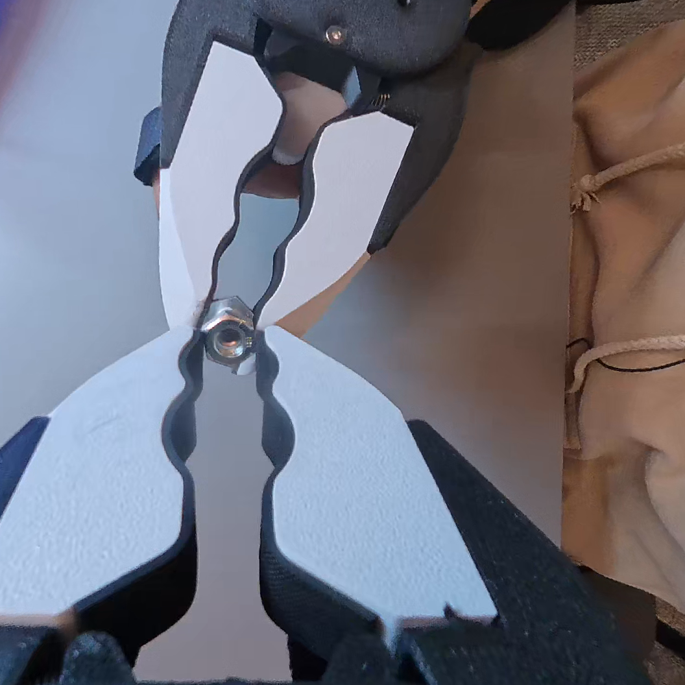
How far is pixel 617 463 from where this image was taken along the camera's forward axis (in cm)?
38.7

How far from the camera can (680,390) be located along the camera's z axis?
316mm

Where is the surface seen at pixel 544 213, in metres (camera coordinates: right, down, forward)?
(0.114, -0.076, 0.357)

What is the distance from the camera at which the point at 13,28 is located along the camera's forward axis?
255mm

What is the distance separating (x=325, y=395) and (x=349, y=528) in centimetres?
3.3

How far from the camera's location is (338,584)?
67mm

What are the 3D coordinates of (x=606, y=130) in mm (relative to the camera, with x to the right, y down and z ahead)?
(151, -127, 368)

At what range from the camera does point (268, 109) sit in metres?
0.160

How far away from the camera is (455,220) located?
13.37 inches

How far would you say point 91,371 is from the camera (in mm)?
278

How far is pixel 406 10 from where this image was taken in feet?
0.554

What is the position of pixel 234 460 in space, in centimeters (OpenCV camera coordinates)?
(-6.9, 7.3, 30.8)

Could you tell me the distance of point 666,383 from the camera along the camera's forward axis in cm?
32.0
